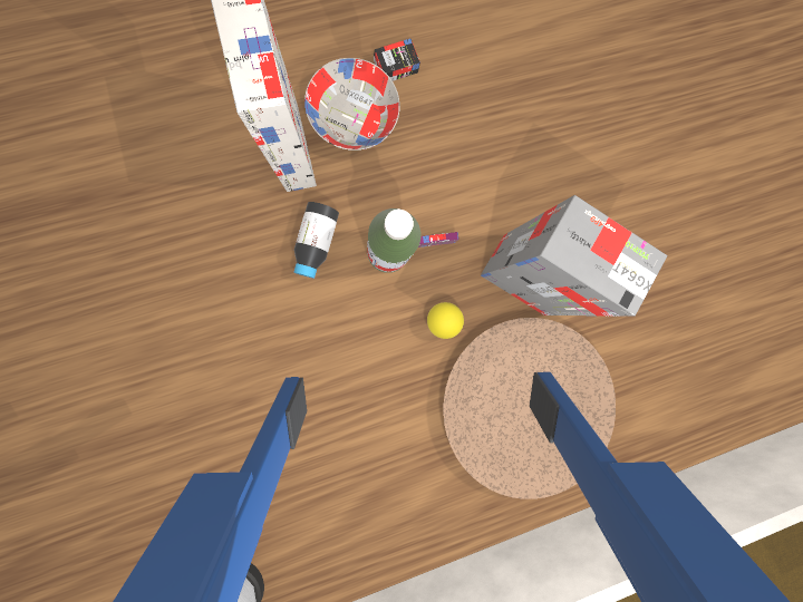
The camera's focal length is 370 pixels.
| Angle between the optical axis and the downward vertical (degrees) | 6 |
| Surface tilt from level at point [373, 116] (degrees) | 0 |
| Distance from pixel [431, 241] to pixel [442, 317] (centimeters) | 11 |
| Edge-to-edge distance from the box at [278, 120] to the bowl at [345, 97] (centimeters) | 1 |
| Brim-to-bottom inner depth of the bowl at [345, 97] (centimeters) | 3 |
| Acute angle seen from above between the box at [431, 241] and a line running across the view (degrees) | 8 |
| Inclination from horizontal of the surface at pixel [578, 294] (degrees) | 90 |
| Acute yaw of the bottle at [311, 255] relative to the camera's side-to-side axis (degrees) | 75 |
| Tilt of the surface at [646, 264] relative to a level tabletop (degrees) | 0 |
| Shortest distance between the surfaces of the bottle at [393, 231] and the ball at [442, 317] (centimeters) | 7 |
